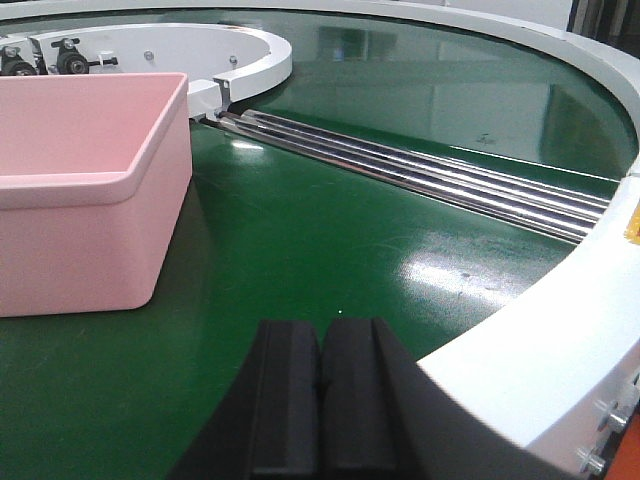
Operator: What's the camera's distance to the surface at (615, 284) in cm?
Robot: 29.1 cm.
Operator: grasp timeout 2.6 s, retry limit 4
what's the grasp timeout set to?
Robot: 2.6 s
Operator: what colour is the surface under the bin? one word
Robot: Green
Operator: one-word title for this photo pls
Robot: Workspace
Operator: how much further back is the surface at (500, 229) compared to the surface at (421, 303)
[cm]
Robot: 8.1 cm.
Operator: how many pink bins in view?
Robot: just one
Operator: distance from camera to the pink bin located at (85, 185) in cm?
Robot: 28.1 cm.
